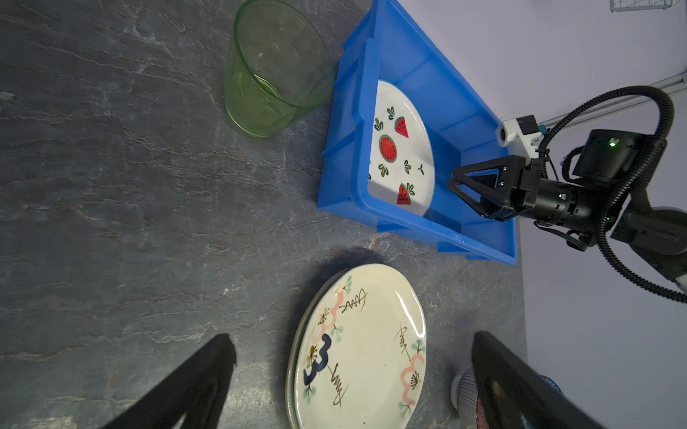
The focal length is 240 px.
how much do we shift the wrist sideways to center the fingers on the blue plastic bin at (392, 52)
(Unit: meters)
Right 0.066 m.
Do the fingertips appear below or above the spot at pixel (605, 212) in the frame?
Below.
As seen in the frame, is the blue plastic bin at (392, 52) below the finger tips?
No.
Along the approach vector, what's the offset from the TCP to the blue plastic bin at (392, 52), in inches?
13.0 in.
